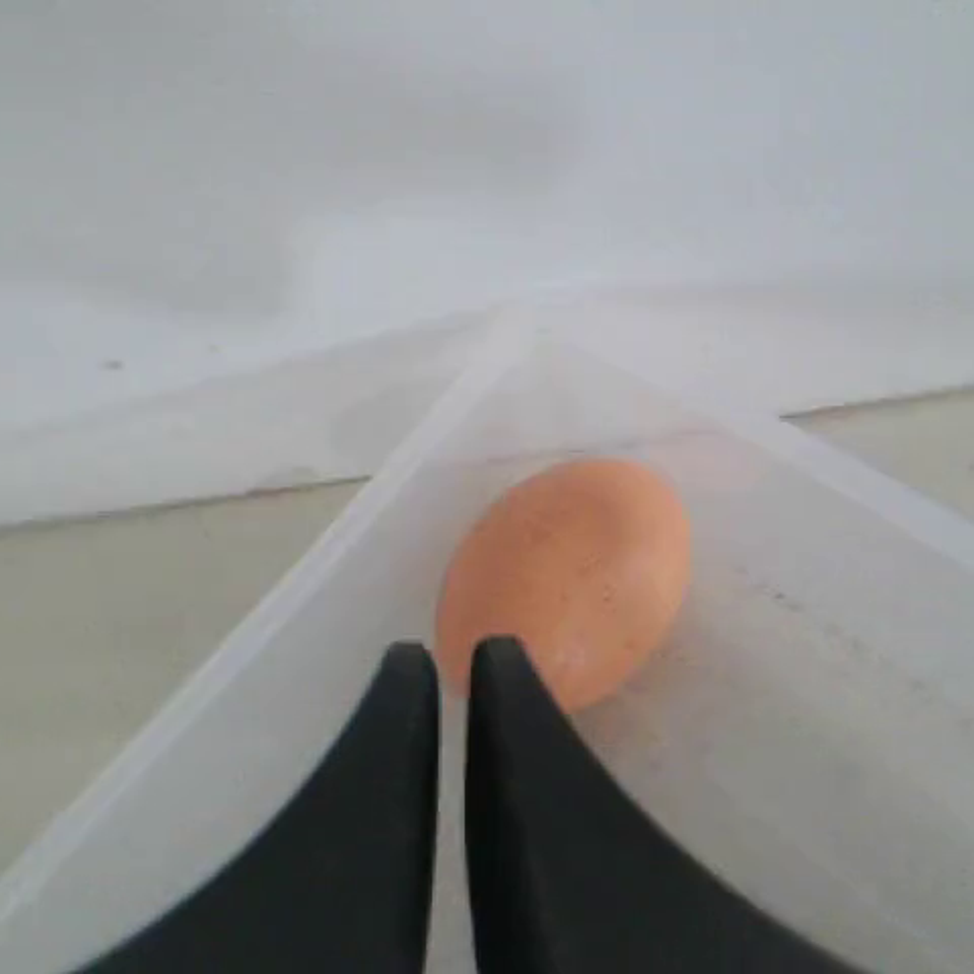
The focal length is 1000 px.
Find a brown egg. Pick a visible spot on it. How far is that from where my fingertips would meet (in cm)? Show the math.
Where the fingertips would meet: pixel (447, 710), depth ≈ 12.0 cm
Brown egg: pixel (573, 567), depth ≈ 18.3 cm
Forward = object depth - fingertip depth = 18.3 - 12.0 = 6.3 cm
Right of the fingertips ≈ 2.3 cm
Down from the fingertips ≈ -0.9 cm
Straight-line distance = sqrt(forward^2 + right^2 + down^2) = sqrt(6.3^2 + 2.3^2 + (-0.9)^2) = 6.8 cm
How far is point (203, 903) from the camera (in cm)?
6.8
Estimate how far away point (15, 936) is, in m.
0.223
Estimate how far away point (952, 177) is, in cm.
18.0
